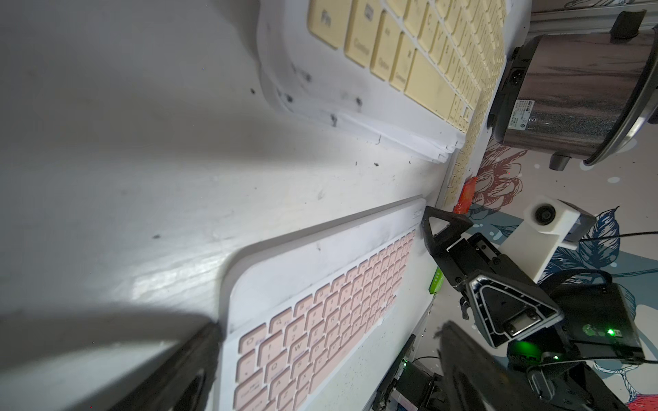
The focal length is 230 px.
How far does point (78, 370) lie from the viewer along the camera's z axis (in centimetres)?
6.3

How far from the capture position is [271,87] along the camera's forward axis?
7.6cm

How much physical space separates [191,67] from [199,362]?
0.09 metres

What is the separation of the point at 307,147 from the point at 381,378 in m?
0.52

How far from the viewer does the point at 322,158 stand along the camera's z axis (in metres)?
0.11

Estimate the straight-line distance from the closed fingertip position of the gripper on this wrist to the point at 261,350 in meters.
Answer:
0.04

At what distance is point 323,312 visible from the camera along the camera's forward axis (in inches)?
5.81

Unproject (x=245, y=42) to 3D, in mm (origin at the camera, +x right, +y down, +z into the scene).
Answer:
(-24, -44, 68)

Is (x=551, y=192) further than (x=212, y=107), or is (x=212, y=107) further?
(x=551, y=192)

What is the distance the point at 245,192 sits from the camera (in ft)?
0.28

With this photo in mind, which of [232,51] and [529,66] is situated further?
[529,66]

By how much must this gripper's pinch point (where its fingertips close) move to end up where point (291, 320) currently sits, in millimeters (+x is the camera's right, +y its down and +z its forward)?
(-19, 9, 27)

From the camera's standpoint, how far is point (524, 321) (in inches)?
7.90

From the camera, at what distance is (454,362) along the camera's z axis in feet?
0.28

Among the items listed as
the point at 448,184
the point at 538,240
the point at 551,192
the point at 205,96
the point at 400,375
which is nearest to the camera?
the point at 205,96

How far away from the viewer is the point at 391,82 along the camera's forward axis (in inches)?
3.68

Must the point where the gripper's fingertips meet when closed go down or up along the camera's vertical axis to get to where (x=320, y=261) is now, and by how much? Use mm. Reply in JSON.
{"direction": "up", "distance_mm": 19}

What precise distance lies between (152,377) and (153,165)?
2.21 inches

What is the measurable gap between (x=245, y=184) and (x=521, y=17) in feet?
1.86

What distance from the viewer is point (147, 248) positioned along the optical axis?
0.218 ft

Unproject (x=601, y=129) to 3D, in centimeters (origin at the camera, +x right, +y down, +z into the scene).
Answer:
(42.2, -10.3, 35.5)

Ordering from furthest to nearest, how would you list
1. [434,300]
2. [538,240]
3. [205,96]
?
[434,300], [538,240], [205,96]

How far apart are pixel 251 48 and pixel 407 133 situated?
0.287 feet

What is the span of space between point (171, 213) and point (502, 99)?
0.54 meters

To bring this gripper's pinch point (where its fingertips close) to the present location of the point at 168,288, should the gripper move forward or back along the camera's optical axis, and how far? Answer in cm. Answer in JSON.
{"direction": "back", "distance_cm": 2.1}

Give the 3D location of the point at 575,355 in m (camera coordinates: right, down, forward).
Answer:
(0.263, 0.153, 0.244)

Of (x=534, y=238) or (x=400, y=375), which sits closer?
(x=534, y=238)
